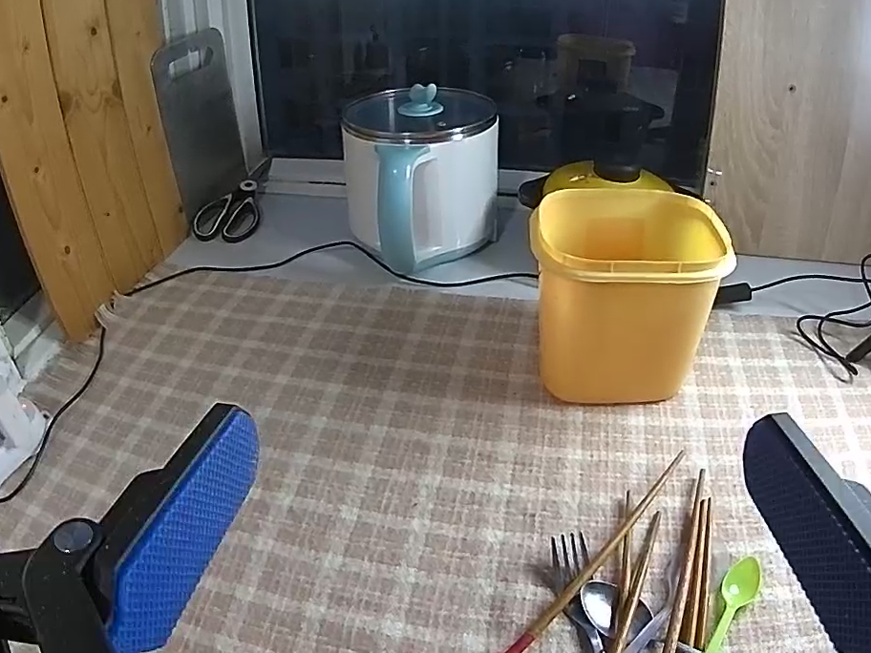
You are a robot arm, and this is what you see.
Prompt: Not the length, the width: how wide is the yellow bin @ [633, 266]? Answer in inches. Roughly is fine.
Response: Just about 5 in.

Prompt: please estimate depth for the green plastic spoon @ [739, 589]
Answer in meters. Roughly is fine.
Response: Approximately 0.30 m.

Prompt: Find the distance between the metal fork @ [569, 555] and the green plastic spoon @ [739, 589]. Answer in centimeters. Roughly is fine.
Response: About 11 cm, straight-line.

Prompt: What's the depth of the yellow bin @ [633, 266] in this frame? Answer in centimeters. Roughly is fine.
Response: Estimated at 38 cm.

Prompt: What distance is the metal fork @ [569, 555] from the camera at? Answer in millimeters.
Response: 339 mm or so.

